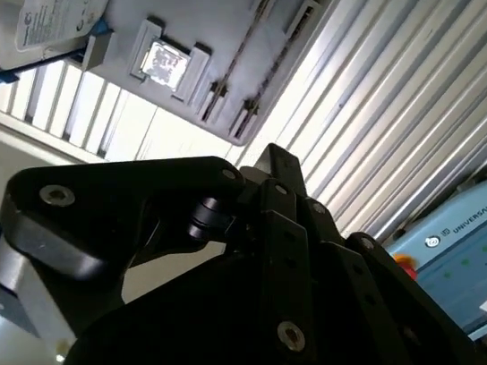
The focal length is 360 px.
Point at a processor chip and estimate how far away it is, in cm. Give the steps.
Pixel: (166, 63)
Edge pixels: (146, 55), (183, 74)
Apparent span = sqrt((183 - 146)^2 + (74 - 55)^2) = 42 px
Actual span: about 3.7 cm
Distance from the camera = focal length * actual span / apparent span = 360 * 3.7 / 42 = 31.7 cm
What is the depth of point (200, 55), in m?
0.326
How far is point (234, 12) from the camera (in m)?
0.313
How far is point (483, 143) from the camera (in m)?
0.380
